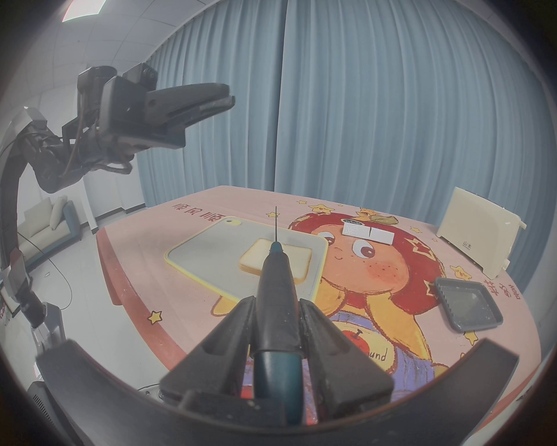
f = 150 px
Operator: camera distance: the bread at column 298, row 258 less than pixel column 379, row 225?
Robot: Yes
Operator: How far is pixel column 379, row 225 from the bread at column 298, row 258, in centimeters?
Robot: Approximately 29.9 cm
Operator: Compared with pixel column 166, row 305, is pixel column 394, row 108 closer to the camera?
Robot: No
Operator: Please tell me the depth of pixel column 237, row 177 as seen from the camera. Give it in centimeters.
Robot: Approximately 127.2 cm
Operator: Estimate depth: pixel column 224, row 310. Give it in centimeters.
Robot: Approximately 15.4 cm
Operator: What's the camera's distance to pixel column 387, row 209, in centimeters?
Robot: Approximately 87.1 cm
Operator: Judge whether pixel column 369, row 268 lies more than 11 cm away from the camera.
Robot: Yes
